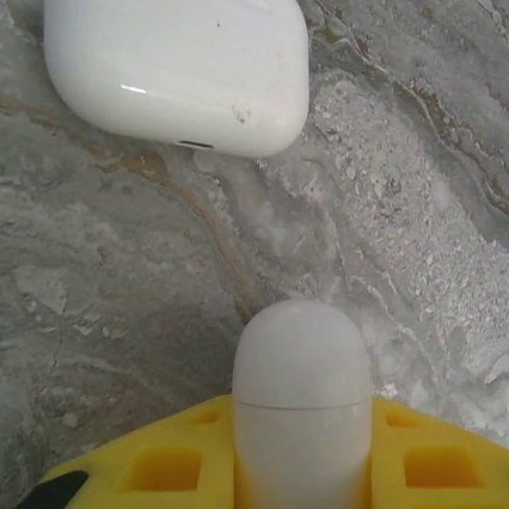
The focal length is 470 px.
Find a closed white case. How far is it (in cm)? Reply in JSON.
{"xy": [302, 410], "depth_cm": 6.8}
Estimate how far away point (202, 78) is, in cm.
9.7
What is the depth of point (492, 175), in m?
0.208
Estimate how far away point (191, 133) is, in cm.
10.1
